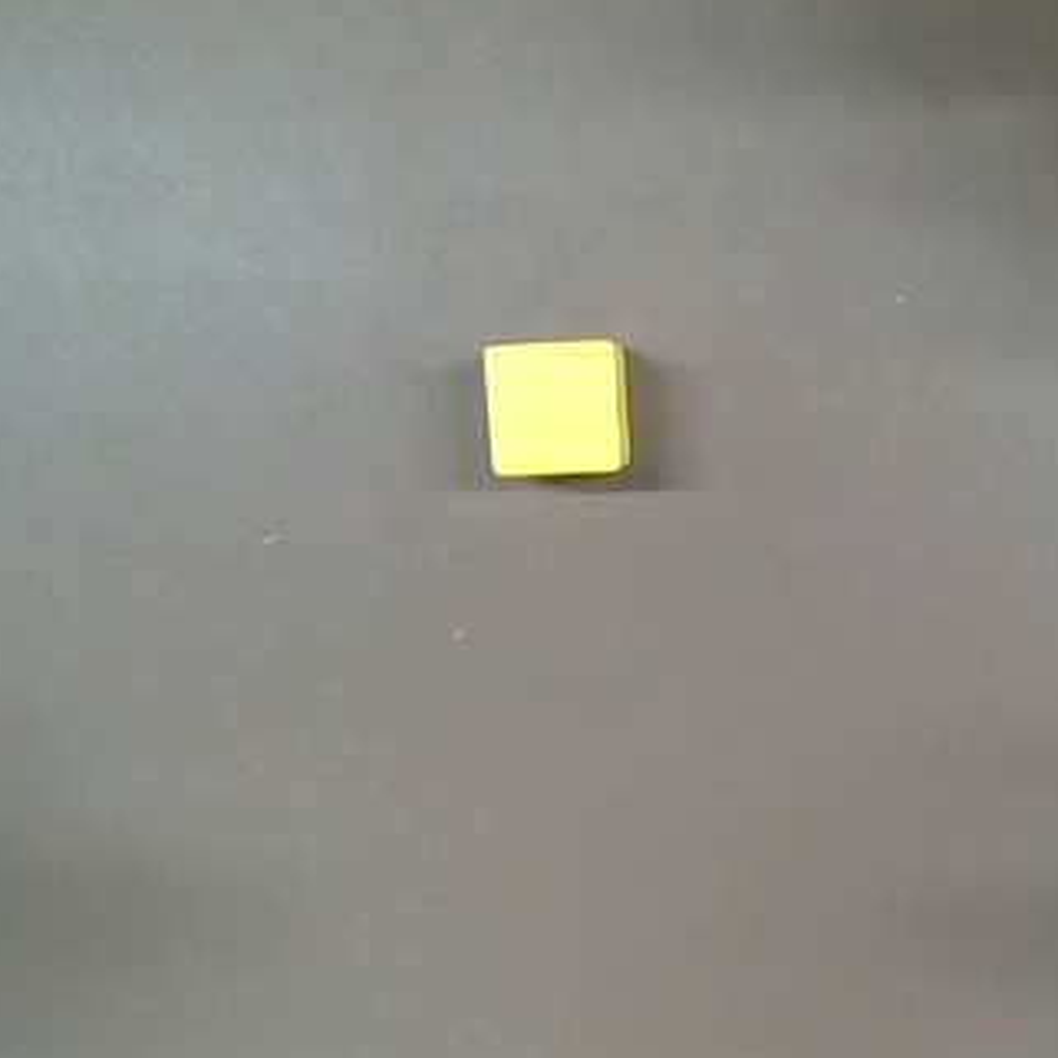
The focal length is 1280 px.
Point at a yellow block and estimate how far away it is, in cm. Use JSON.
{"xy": [555, 413], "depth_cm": 48.7}
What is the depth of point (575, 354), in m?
0.482
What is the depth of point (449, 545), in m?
0.547
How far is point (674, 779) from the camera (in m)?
0.569
